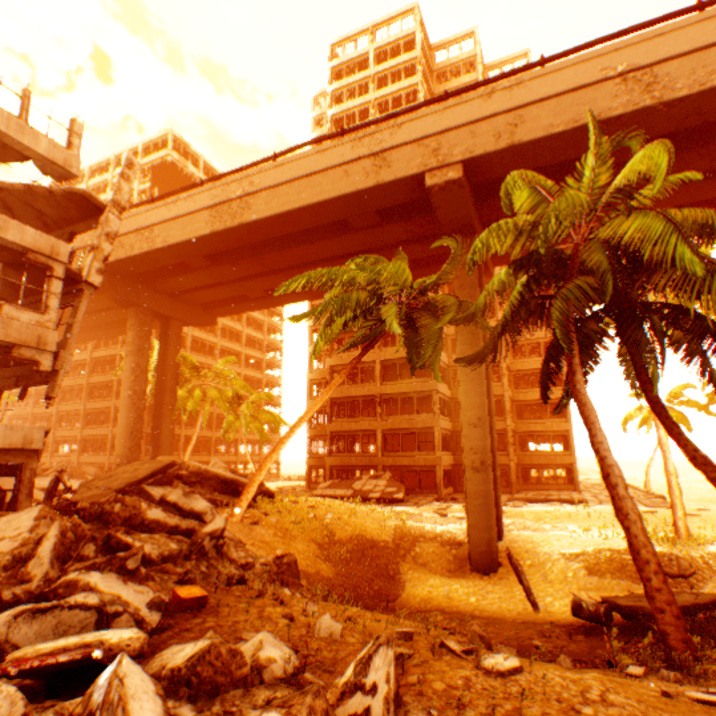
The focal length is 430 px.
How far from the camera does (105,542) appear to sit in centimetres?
708

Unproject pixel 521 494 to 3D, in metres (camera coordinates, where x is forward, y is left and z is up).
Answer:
(34.34, -13.25, -11.14)

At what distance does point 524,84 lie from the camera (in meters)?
18.1

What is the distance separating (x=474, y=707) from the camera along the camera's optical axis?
427 centimetres

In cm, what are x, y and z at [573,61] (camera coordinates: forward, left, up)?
(1744, -855, 1175)

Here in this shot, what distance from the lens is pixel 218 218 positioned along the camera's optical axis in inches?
955

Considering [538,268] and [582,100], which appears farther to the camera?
[582,100]

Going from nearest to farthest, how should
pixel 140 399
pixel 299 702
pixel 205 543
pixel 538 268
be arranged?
pixel 299 702 → pixel 205 543 → pixel 538 268 → pixel 140 399

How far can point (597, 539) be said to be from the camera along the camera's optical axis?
1967cm

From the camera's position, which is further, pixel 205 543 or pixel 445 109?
pixel 445 109

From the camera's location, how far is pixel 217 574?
819cm

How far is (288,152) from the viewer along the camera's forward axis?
23.0 meters

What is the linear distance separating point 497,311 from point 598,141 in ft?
93.9

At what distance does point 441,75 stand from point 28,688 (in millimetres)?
56343

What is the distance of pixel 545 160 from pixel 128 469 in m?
21.7

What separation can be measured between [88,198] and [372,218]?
13.5 m

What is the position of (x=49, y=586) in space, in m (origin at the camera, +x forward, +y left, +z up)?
(6.06, 4.52, -3.36)

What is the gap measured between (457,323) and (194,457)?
43.6 m

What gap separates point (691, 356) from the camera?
1211 centimetres

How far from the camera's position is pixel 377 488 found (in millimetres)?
31771

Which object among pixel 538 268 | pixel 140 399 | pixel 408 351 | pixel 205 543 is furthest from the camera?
pixel 140 399

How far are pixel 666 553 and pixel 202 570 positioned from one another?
60.2ft
